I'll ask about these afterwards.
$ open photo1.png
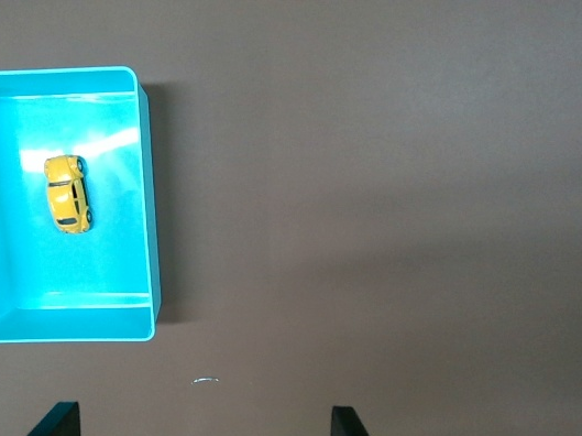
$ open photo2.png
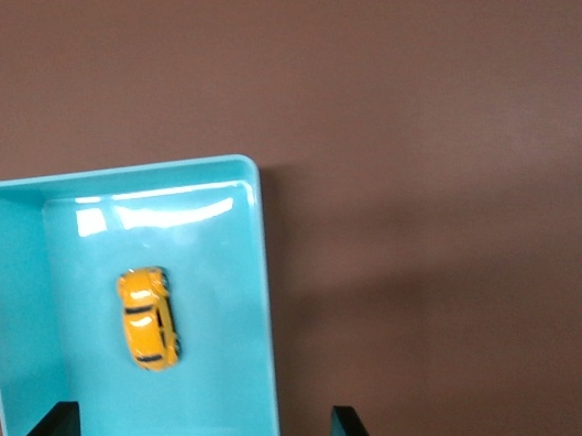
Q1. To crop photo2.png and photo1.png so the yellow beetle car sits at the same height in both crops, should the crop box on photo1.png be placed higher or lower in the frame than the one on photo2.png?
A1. higher

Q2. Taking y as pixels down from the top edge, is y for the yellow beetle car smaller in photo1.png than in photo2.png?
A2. yes

